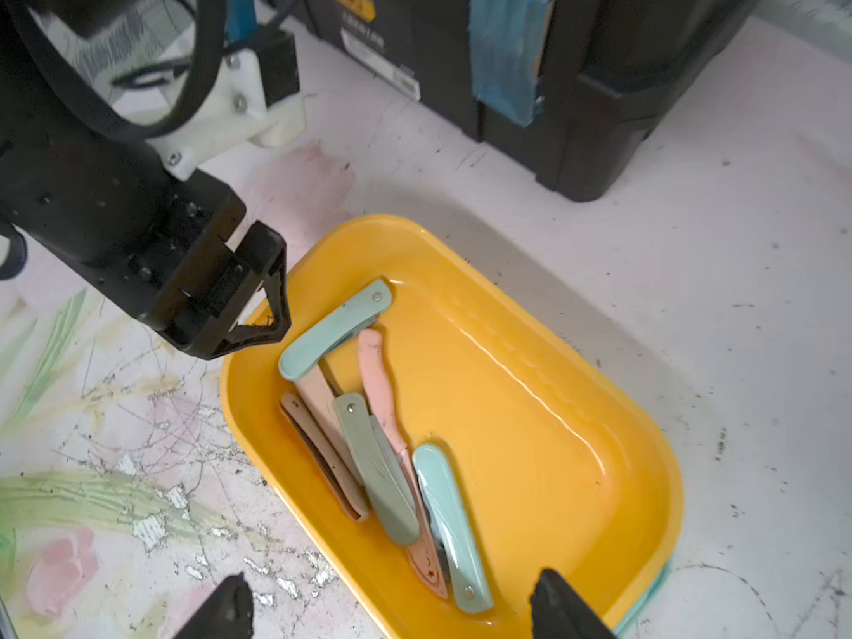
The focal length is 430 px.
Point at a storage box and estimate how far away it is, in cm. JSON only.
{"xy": [539, 405], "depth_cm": 28.0}
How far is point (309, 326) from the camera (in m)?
0.313
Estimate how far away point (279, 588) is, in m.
0.291
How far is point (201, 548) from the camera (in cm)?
30.9
